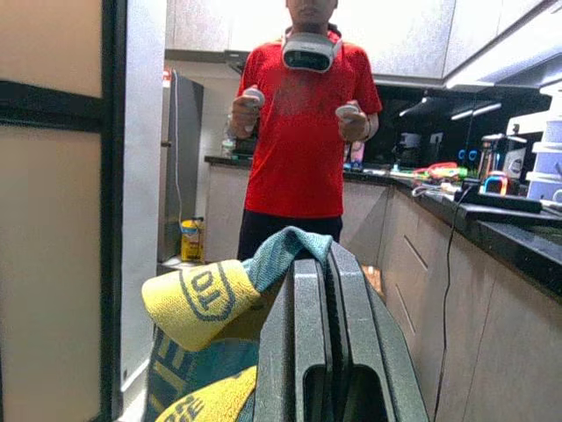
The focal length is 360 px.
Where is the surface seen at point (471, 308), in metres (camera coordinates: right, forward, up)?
(0.420, 0.784, -0.219)

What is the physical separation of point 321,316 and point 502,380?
28.33 inches

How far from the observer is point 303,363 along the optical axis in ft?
0.220

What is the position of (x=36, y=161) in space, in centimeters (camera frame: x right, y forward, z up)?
(-56.4, 83.8, 10.8)

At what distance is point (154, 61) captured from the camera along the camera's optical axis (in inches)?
46.45

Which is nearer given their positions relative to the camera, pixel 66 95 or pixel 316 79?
pixel 66 95

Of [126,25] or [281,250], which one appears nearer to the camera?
[281,250]

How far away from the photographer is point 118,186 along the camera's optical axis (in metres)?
1.068

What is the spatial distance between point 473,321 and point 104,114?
1.043 m

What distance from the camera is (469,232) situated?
0.826m

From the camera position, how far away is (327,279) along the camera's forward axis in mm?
89

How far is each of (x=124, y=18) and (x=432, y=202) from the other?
104.9 cm

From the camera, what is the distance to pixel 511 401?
1.932 feet

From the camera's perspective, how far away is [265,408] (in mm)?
64

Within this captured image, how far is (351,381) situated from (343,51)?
3.993 feet

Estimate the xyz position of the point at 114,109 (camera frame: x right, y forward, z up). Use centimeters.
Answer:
(-46.0, 100.7, 27.4)

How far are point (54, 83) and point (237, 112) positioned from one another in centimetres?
45.7

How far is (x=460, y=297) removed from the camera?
840 mm

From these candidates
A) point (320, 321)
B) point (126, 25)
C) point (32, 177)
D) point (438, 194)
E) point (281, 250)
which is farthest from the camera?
point (438, 194)

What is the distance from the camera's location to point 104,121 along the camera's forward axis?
0.989m

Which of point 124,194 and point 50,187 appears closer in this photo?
point 50,187

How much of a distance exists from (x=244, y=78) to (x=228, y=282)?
122.7cm

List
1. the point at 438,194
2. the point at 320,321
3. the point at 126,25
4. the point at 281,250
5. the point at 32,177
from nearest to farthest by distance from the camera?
the point at 320,321 → the point at 281,250 → the point at 32,177 → the point at 126,25 → the point at 438,194
